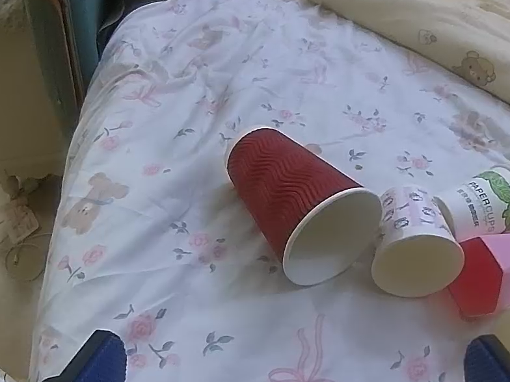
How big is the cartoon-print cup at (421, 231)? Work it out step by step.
Actual size ≈ 8.6 cm
Opposite edges: (413, 297), (427, 191)
Size in the image = sqrt((427 - 413)^2 + (297 - 191)^2) = 107 px
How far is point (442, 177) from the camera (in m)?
0.418
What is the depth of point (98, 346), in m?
0.097
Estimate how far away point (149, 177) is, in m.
0.335
